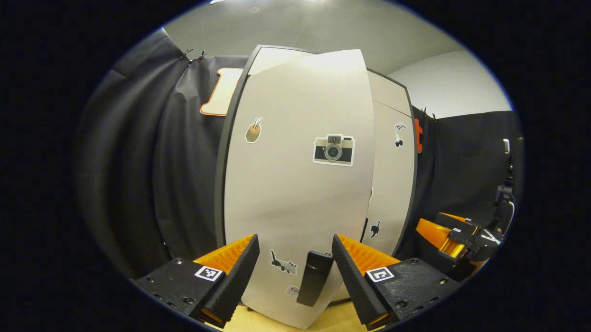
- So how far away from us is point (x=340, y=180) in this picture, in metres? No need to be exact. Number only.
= 0.16
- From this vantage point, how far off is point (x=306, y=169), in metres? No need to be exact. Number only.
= 0.19
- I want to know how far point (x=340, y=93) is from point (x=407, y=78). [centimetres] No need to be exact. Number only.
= 236
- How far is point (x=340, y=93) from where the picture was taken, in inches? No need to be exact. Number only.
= 7
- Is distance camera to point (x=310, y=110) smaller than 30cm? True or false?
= true
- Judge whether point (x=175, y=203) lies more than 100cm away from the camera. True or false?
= false
